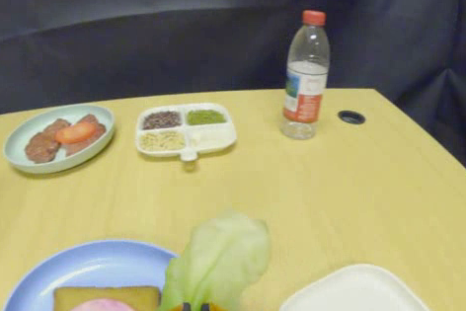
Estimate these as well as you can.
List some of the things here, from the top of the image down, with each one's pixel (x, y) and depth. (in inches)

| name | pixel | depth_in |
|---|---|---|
| clear plastic bottle | [308, 58] | 16.7 |
| white divided tray | [198, 139] | 19.7 |
| light green plate | [14, 145] | 19.7 |
| cooked meat piece | [42, 147] | 19.4 |

